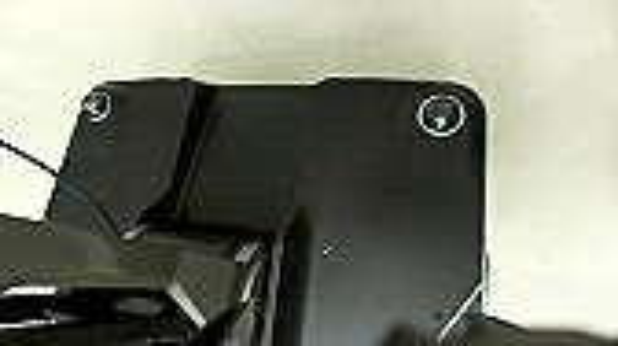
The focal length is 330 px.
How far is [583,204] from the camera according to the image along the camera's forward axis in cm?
59.1

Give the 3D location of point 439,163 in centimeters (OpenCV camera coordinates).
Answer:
(15.8, -1.0, 39.9)

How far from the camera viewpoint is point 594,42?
0.634 m

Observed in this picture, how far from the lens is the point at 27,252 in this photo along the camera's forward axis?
19.5cm

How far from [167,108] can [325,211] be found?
1.013 feet

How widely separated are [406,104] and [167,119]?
14.12 inches

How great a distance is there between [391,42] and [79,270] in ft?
2.358

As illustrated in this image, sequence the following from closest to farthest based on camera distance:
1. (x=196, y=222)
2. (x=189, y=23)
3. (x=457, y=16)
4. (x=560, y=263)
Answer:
(x=196, y=222) < (x=560, y=263) < (x=457, y=16) < (x=189, y=23)

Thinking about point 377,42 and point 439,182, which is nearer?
point 439,182

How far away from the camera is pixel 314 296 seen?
0.390 m

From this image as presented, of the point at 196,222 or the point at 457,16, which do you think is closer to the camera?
the point at 196,222

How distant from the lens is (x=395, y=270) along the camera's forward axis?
15.12 inches

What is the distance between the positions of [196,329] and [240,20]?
771mm

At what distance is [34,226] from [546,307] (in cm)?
72.1

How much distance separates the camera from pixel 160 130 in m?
0.518

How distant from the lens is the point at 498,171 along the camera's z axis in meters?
0.635

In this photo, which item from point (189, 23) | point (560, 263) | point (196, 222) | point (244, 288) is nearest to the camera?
point (244, 288)

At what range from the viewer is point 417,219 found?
1.287 ft

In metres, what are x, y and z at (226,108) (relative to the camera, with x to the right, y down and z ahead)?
(-0.135, -0.105, 0.547)

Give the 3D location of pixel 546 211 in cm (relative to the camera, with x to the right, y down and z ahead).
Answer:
(43.3, 7.2, 60.3)

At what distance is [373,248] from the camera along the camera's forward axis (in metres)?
0.393

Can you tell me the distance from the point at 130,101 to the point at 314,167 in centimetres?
34.6

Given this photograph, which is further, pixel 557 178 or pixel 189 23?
pixel 189 23
